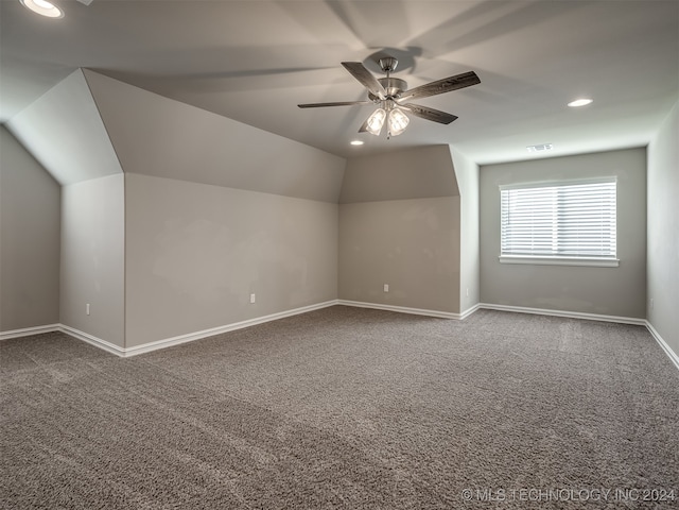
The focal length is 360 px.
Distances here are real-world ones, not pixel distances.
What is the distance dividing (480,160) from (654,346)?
3.42 m

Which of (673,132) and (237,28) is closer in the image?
(237,28)

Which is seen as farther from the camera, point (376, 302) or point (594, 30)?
point (376, 302)

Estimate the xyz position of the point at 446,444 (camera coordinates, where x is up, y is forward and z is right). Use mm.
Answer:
(-1110, 2135, 625)

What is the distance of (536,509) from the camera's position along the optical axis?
1627 millimetres

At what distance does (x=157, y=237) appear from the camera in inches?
157

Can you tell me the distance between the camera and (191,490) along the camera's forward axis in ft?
5.73

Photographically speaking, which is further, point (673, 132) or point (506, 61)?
point (673, 132)

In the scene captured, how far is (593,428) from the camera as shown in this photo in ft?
7.61

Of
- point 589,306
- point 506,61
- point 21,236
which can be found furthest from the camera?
point 589,306

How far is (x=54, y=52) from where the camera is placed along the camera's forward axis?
261 centimetres

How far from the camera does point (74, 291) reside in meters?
4.52

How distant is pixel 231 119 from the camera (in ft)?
13.2

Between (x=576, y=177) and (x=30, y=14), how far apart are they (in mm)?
6414

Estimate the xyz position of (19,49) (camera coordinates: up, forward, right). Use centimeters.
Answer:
(144, 256, -225)

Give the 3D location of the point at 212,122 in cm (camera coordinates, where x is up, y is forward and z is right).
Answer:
(142, 391, -136)

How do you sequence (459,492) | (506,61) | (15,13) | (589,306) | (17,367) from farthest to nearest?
(589,306), (17,367), (506,61), (15,13), (459,492)

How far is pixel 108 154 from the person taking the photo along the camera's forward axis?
11.8 feet

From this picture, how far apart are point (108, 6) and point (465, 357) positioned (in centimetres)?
394

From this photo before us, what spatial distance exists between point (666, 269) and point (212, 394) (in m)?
4.71

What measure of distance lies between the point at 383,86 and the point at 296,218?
3181 mm

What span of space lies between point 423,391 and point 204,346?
2459 millimetres

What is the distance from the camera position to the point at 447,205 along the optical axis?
5.61m
